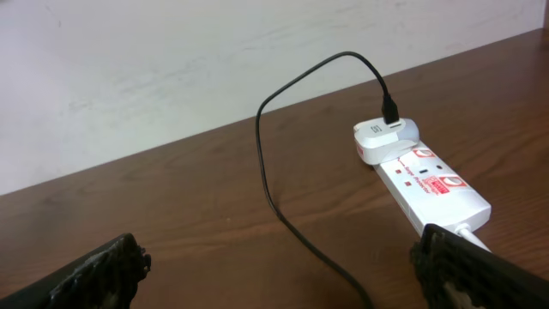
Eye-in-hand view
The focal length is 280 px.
The narrow white power-strip socket near (437,198) should sit in the middle of the final image. Adding canvas is not allowed, only trimming: which side, left or right? left
Judging by the camera image, is 'the gripper is not to the left of the white adapter near (386,141)' true or false? false
From the wrist camera's view, if the gripper slides right, is it moving toward or away from the white adapter near (386,141)? toward
